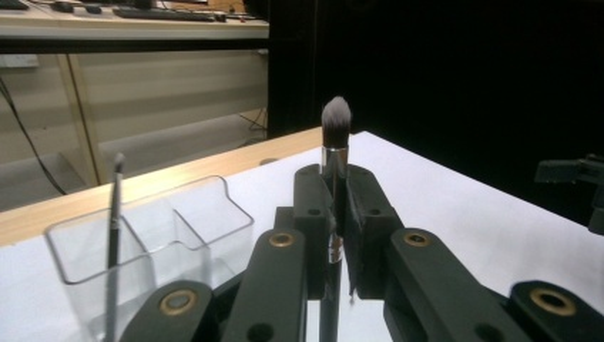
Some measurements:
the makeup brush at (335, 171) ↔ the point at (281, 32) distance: 139.3 centimetres
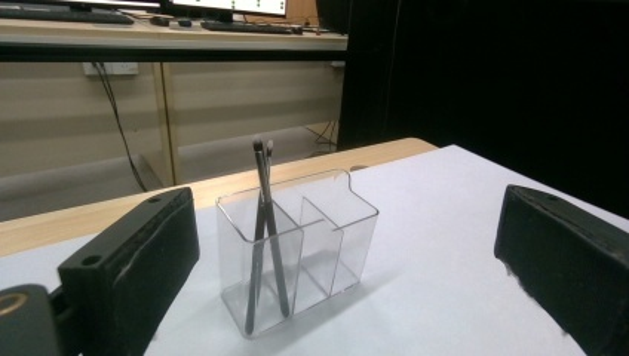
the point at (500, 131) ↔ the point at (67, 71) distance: 152.6 centimetres
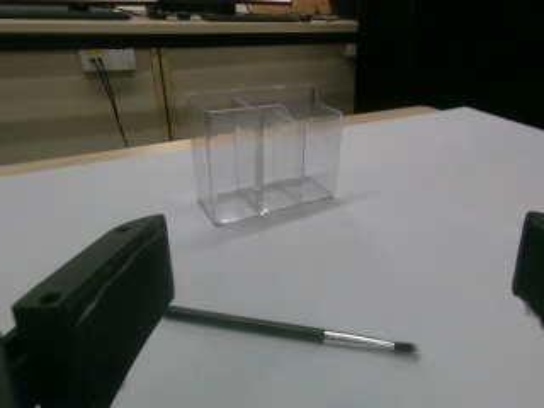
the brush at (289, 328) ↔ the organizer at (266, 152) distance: 14.7 centimetres
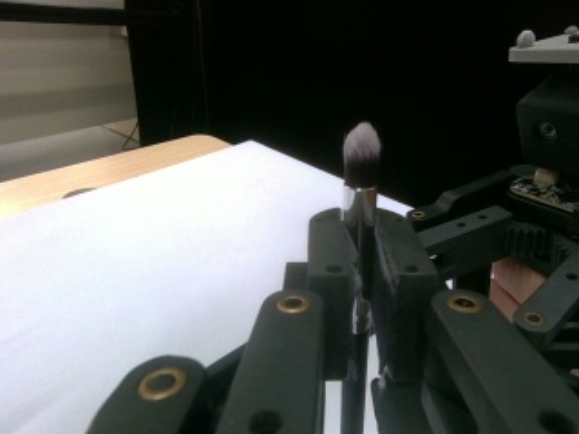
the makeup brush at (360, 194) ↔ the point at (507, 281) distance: 12.6 centimetres
